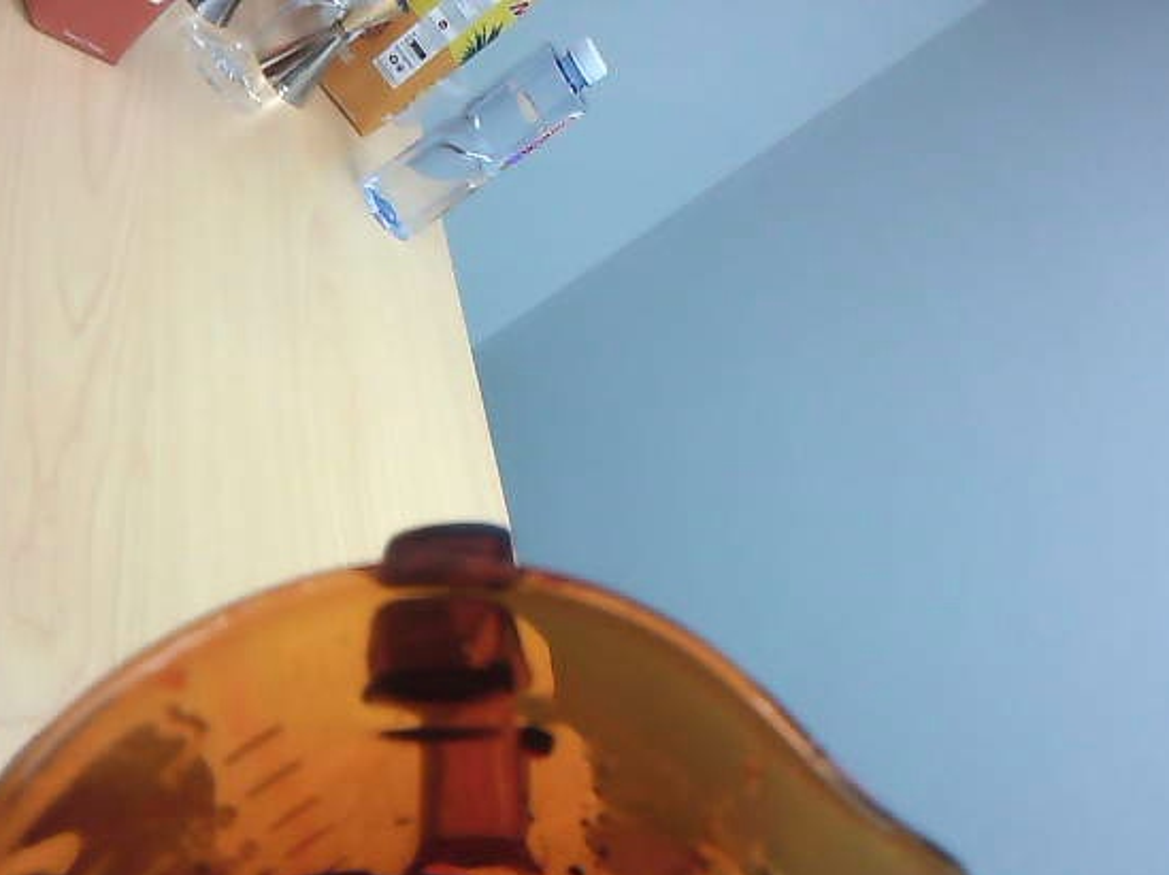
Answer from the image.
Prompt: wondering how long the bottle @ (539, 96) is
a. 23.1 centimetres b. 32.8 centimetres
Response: a

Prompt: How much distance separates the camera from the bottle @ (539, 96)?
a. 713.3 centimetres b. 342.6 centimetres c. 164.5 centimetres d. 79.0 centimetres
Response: d

